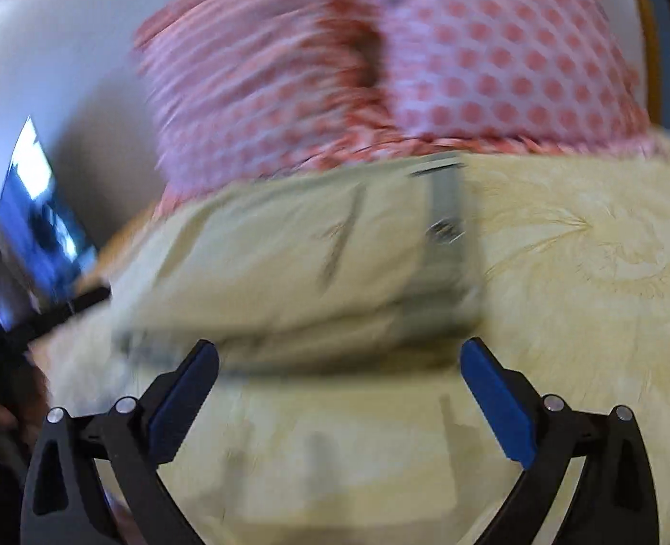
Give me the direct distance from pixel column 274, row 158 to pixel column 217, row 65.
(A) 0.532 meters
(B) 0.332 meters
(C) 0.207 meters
(C) 0.207 meters
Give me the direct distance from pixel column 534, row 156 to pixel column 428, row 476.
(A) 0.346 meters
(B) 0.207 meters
(A) 0.346 meters
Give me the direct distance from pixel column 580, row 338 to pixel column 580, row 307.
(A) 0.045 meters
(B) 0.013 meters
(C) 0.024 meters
(C) 0.024 meters
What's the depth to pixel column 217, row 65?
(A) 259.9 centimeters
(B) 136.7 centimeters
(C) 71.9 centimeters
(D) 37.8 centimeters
(D) 37.8 centimeters
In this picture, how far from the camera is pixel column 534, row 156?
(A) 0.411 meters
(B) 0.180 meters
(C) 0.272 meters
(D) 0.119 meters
(C) 0.272 meters
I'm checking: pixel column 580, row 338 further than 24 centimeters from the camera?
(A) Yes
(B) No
(B) No
